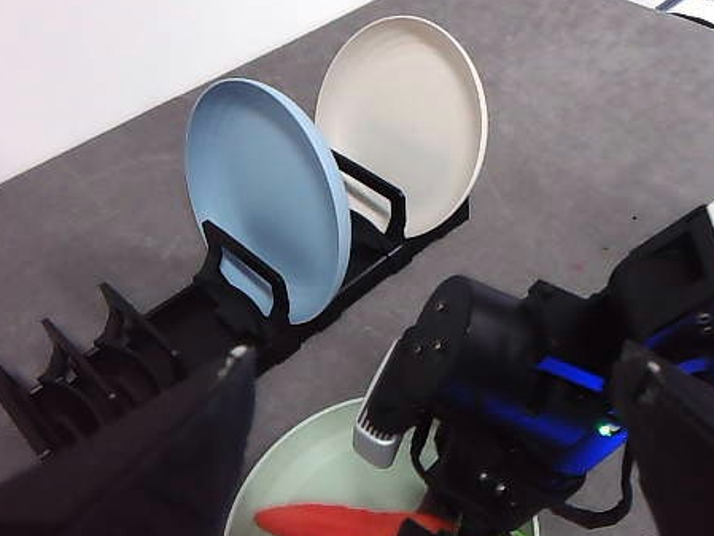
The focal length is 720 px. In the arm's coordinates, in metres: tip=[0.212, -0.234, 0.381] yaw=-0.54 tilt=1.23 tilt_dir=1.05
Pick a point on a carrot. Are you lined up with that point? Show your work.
Carrot: pixel (320, 532)
Going straight down, the gripper lands: below the image
Error right in the image ≈ -0.091 m
Error up in the image ≈ 0.147 m
Image right, in the arm's axes = (cos(yaw), sin(yaw)) = (cos(-0.54), sin(-0.54)) = (0.858, -0.514)
Image up, in the arm's axes = (-sin(yaw), cos(yaw)) = (0.514, 0.858)
Move = error right × image right + error up × image up = -0.091 × (0.858, -0.514) + 0.147 × (0.514, 0.858) = (-0.003, 0.173) m
Target = tip + move = (0.212, -0.234) + (-0.003, 0.173) = (0.209, -0.061) m
Length of the move = √((-0.003)² + 0.173²) = 0.173 m
Lined up (within 0.02 m)? 0.173 ≥ 0.02, so no
